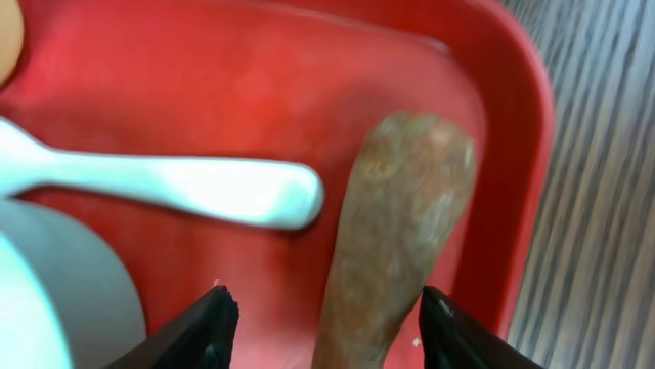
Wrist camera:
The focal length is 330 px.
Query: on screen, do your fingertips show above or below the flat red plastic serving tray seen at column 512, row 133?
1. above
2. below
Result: 2
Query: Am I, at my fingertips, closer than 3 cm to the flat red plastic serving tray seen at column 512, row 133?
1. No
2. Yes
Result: 1
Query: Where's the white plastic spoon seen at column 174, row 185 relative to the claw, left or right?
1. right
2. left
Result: 2
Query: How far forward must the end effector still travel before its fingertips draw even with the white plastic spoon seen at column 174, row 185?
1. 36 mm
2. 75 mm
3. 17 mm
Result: 1
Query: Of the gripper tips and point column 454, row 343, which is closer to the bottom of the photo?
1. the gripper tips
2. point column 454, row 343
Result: 2
